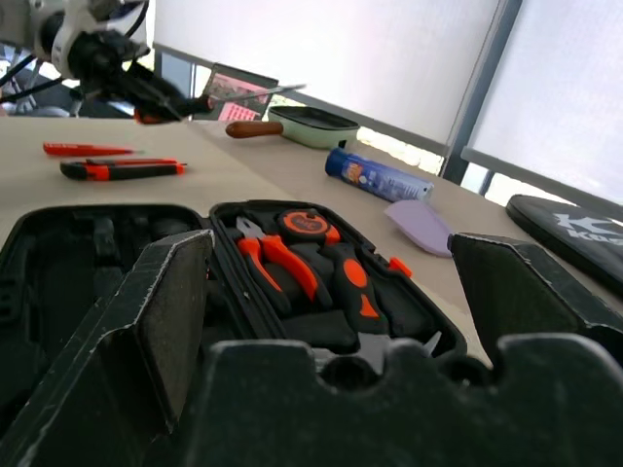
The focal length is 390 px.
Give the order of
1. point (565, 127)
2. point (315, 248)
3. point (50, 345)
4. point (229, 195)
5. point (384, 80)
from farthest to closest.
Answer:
point (384, 80) → point (565, 127) → point (229, 195) → point (315, 248) → point (50, 345)

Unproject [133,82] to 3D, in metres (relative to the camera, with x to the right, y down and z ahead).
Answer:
(-0.176, -0.150, 0.388)

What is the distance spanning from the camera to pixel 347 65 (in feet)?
3.368

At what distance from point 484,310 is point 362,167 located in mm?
520

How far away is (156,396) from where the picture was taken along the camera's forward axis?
0.064 meters

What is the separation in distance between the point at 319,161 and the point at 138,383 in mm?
646

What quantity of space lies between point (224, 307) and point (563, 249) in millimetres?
473

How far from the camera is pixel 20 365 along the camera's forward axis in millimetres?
190

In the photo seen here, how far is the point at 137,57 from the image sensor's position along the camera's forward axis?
0.391 m

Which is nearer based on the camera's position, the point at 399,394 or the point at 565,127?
the point at 399,394

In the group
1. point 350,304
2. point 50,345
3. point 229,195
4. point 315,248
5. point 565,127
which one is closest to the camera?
point 50,345

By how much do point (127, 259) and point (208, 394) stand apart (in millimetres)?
285

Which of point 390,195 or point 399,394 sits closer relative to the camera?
point 399,394

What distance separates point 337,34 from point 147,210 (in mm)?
873

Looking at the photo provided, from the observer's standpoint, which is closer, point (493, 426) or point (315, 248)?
point (493, 426)

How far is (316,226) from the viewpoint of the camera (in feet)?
1.283

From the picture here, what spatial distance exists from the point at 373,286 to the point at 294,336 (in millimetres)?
96

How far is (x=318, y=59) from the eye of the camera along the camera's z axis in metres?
1.080

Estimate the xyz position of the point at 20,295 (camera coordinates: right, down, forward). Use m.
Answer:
(-0.170, 0.039, 0.225)

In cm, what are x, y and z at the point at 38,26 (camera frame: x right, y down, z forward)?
(-25.5, -19.3, 36.1)

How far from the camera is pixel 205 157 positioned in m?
0.590

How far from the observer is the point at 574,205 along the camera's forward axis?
678 mm

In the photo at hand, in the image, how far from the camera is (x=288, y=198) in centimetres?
50.7
